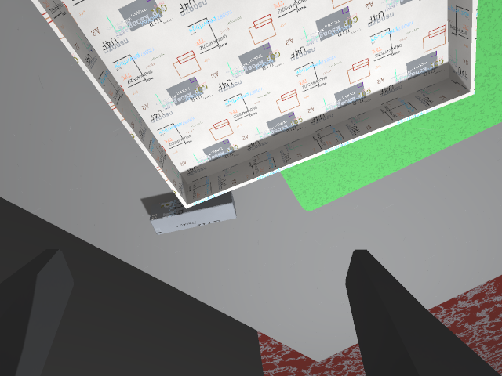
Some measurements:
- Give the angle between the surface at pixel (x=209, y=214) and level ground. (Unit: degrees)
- 0 deg.
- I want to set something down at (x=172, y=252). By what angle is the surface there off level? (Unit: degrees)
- 0 deg.
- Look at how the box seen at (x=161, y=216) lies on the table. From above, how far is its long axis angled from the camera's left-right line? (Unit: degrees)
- 10 deg.
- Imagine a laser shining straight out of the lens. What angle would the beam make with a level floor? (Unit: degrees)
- 51 deg.
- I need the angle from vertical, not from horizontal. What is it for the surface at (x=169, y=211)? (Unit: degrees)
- 0 deg.
